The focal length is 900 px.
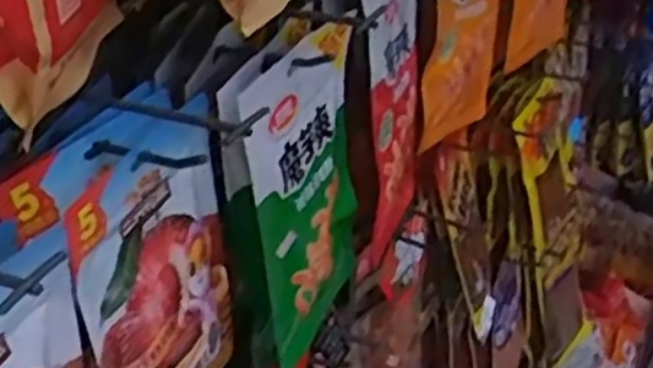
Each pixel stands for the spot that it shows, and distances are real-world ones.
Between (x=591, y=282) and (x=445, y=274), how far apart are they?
2.104 feet

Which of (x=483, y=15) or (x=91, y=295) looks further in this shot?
(x=483, y=15)

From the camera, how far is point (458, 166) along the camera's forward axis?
3.298 feet

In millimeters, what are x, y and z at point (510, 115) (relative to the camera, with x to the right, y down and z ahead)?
(215, -80, 1059)

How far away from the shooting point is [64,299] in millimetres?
479

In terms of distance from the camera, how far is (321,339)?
75.6 cm

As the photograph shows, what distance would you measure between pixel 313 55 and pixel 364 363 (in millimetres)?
445

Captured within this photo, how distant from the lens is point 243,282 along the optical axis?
64.6 centimetres

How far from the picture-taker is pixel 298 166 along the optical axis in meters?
0.628

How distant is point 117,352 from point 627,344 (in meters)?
1.204

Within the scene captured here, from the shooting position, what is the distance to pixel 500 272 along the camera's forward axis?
1.179m

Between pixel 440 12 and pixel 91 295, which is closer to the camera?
pixel 91 295

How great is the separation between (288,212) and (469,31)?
33.0 cm

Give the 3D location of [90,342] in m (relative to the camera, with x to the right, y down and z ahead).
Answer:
(-0.133, 0.089, 0.503)

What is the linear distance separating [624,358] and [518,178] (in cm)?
59.9

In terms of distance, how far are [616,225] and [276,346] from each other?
1082 millimetres

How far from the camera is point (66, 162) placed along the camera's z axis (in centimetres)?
52.1

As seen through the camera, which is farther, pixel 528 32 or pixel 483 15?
pixel 528 32

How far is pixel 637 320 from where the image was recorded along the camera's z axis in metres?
1.596

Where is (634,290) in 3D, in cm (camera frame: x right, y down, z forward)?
(54.9, 18.9, 161.8)

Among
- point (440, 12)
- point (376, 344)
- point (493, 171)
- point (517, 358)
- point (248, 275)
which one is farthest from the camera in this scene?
point (517, 358)

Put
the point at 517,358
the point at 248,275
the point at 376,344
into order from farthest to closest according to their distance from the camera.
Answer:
the point at 517,358 → the point at 376,344 → the point at 248,275

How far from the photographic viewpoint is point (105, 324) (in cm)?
51.3
